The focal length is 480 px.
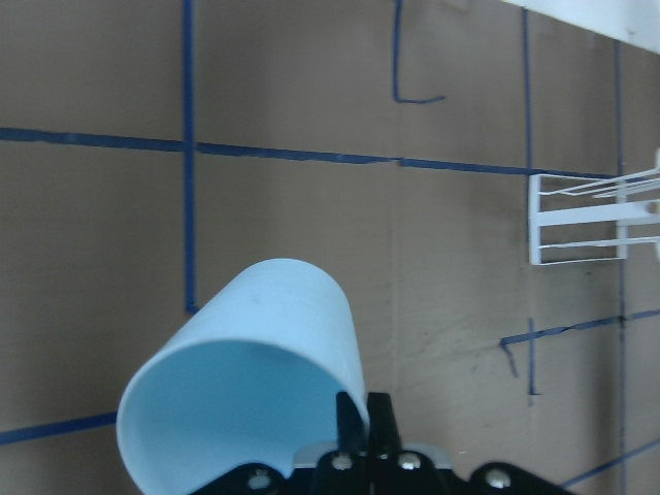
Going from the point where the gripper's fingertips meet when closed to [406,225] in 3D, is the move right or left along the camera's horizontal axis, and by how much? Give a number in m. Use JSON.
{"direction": "right", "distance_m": 0.078}

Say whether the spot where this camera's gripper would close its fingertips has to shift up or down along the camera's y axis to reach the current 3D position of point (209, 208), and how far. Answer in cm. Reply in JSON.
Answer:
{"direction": "up", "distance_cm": 9.7}

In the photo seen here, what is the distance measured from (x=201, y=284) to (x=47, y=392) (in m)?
0.152

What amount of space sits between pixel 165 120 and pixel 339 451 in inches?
15.65

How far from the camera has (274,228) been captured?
0.494 meters

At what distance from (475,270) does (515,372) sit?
6.45 inches

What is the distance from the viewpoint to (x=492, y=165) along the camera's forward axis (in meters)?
0.660

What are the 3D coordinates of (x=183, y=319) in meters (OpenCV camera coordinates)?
(-0.139, 0.065, 0.446)

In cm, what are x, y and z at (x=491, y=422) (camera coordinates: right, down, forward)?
(21.6, 23.5, 64.9)

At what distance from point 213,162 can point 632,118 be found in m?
0.760

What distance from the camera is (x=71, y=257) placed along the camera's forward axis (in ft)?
1.315

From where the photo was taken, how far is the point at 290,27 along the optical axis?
50.8 centimetres

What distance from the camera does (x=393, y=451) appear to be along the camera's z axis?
0.120m

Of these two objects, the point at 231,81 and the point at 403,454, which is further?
the point at 231,81

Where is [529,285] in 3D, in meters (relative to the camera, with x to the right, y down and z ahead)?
(0.286, 0.052, 0.694)

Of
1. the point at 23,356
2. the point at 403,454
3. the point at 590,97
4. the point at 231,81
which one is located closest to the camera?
the point at 403,454

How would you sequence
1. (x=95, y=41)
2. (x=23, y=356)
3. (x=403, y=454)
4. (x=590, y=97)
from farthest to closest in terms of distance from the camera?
(x=590, y=97), (x=95, y=41), (x=23, y=356), (x=403, y=454)

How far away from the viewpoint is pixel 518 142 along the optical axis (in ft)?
2.251

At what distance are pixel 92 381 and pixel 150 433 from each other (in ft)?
0.910

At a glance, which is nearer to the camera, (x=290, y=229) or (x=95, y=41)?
(x=95, y=41)

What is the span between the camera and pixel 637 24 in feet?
3.231

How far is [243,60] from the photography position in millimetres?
482

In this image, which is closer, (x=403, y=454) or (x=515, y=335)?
(x=403, y=454)

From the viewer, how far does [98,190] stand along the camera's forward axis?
0.413 meters

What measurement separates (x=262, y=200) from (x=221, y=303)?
32.8cm

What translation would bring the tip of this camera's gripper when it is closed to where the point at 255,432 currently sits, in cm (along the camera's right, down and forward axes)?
(-4.4, 1.6, 3.2)

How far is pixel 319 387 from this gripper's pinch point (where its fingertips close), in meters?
0.037
